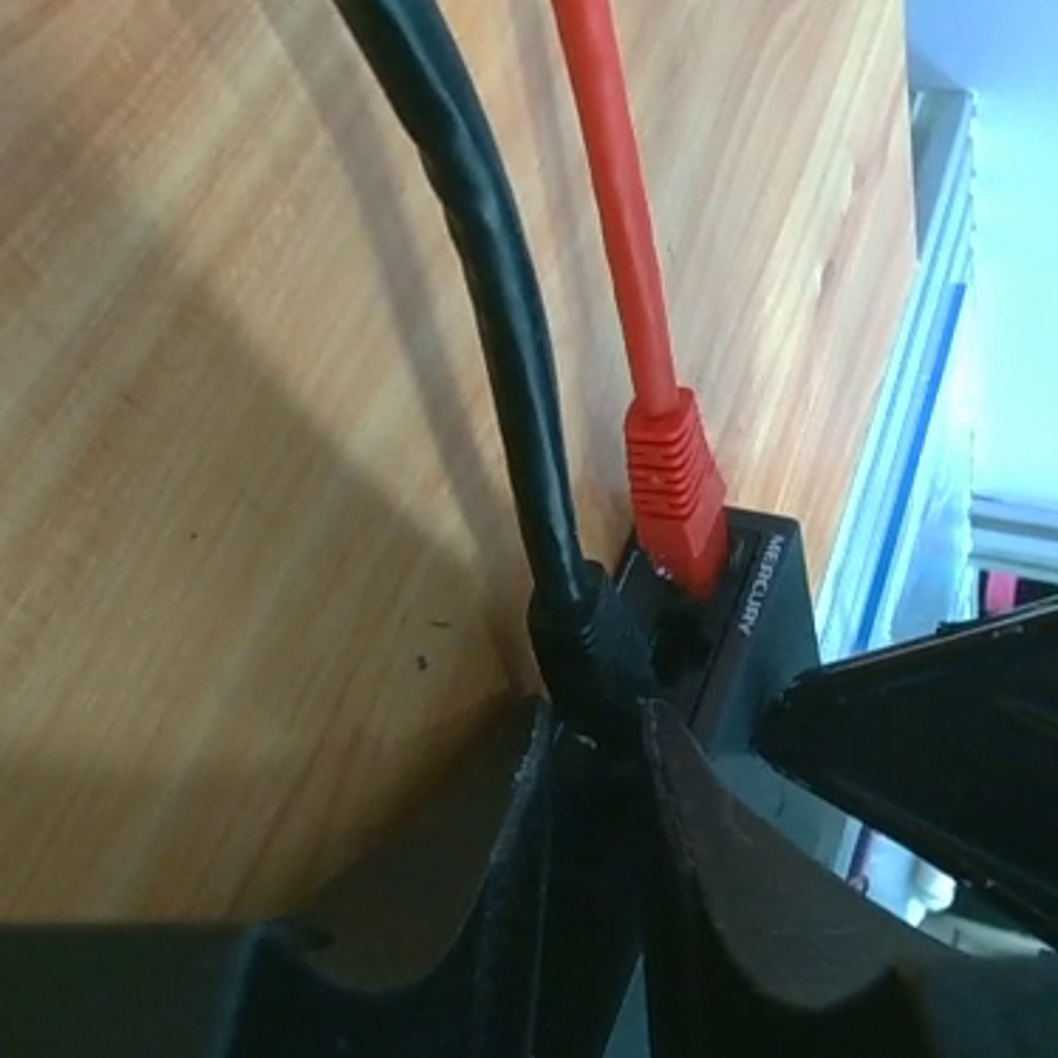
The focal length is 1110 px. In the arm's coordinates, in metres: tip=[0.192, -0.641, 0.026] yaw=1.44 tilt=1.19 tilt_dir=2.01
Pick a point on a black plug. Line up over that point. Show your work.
Black plug: pixel (595, 652)
Spot straight below the gripper: (590, 717)
Offset right in the picture ≈ -0.009 m
Offset up in the picture ≈ 0.014 m
Picture right, in the arm's axes = (cos(yaw), sin(yaw)) = (cos(1.44), sin(1.44)) = (0.130, 0.991)
Picture up, in the arm's axes = (-sin(yaw), cos(yaw)) = (-0.991, 0.130)
Move = offset right × picture right + offset up × picture up = -0.009 × (0.130, 0.991) + 0.014 × (-0.991, 0.130) = (-0.015, -0.007) m
Goal = tip + move = (0.192, -0.641) + (-0.015, -0.007) = (0.177, -0.648) m
Distance to move = √((-0.015)² + (-0.007)²) = 0.017 m
Lined up before the move (within 0.02 m)? 0.017 < 0.02, so yes
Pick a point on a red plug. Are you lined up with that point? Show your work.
Red plug: pixel (671, 479)
Spot straight below the gripper: (590, 717)
Offset right in the picture ≈ 0.014 m
Offset up in the picture ≈ 0.030 m
Picture right, in the arm's axes = (cos(yaw), sin(yaw)) = (cos(1.44), sin(1.44)) = (0.130, 0.991)
Picture up, in the arm's axes = (-sin(yaw), cos(yaw)) = (-0.991, 0.130)
Move = offset right × picture right + offset up × picture up = 0.014 × (0.130, 0.991) + 0.030 × (-0.991, 0.130) = (-0.028, 0.018) m
Goal = tip + move = (0.192, -0.641) + (-0.028, 0.018) = (0.164, -0.623) m
Distance to move = √((-0.028)² + 0.018²) = 0.033 m
Lined up (within 0.02 m)? 0.033 ≥ 0.02, so no
